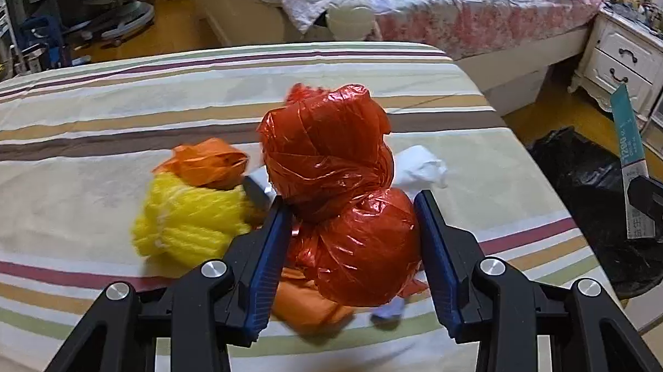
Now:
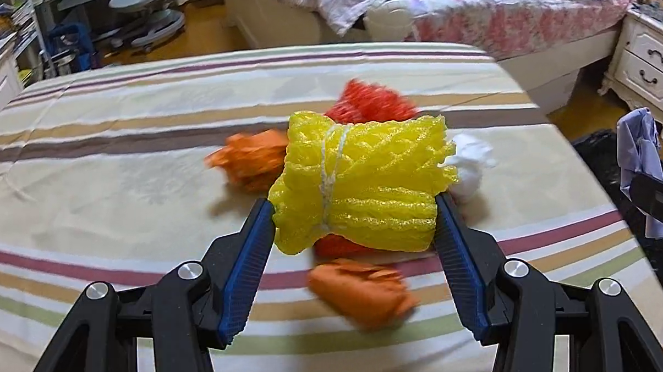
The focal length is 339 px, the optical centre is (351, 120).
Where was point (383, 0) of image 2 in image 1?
out of view
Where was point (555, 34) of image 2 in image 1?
[524, 32]
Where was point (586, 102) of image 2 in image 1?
[555, 99]
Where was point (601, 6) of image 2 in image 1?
[572, 5]
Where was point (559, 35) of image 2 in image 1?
[528, 33]
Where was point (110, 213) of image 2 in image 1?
[68, 216]
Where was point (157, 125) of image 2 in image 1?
[113, 126]
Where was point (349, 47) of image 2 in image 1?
[304, 46]
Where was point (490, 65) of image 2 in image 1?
[448, 65]
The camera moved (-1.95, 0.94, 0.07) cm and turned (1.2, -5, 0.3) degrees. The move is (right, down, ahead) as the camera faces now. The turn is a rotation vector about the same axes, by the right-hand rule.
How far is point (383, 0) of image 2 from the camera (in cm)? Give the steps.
Match in image 1: out of view, so can't triangulate
Depth by eye ~ 59.7 cm
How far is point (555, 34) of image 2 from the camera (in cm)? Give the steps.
Match in image 1: (524, 32)
Lens distortion: too large to triangulate
Depth by eye ~ 101.4 cm
